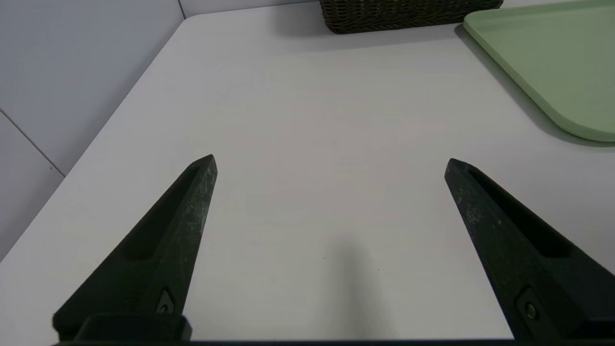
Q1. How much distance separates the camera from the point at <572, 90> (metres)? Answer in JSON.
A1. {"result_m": 0.283}

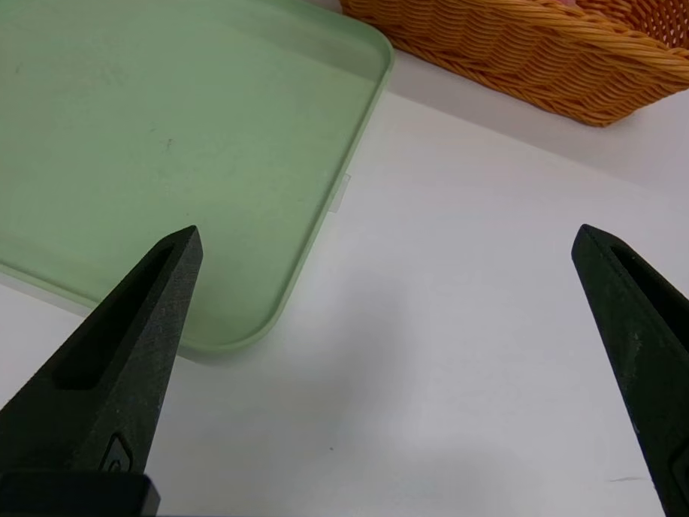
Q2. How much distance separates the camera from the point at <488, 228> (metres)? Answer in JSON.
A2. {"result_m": 0.308}

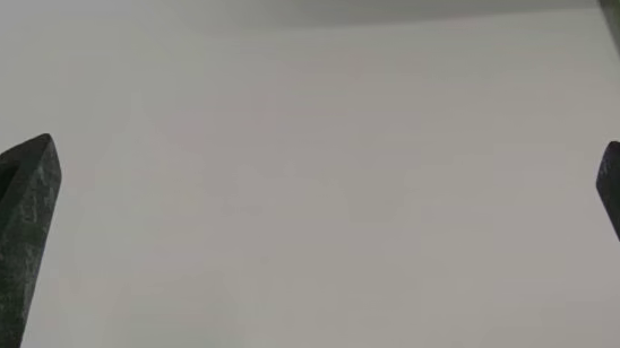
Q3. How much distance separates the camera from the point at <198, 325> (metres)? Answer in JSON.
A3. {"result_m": 0.341}

